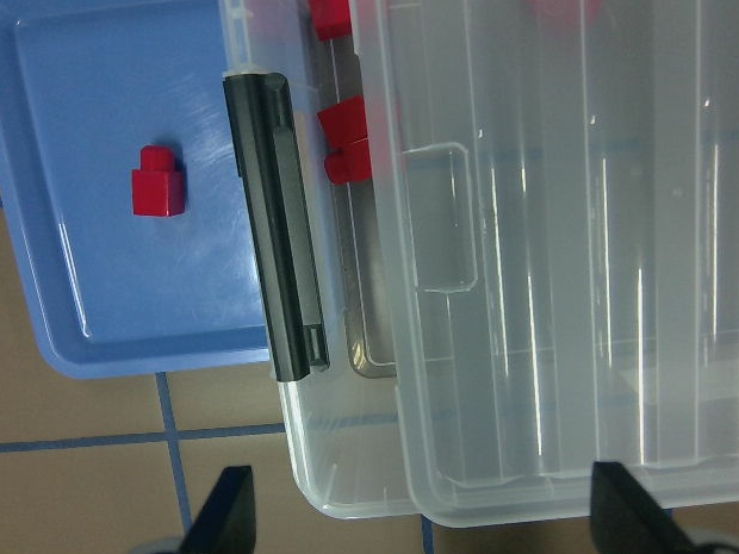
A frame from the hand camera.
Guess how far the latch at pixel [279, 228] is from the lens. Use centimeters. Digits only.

31.4

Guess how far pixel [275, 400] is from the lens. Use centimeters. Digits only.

53.0

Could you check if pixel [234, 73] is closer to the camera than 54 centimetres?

yes

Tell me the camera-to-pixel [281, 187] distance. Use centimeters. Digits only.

31.2

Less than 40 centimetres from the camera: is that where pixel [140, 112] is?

no

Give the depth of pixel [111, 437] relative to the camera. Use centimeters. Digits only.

54.3

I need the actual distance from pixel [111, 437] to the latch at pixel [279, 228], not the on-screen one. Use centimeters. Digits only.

35.7

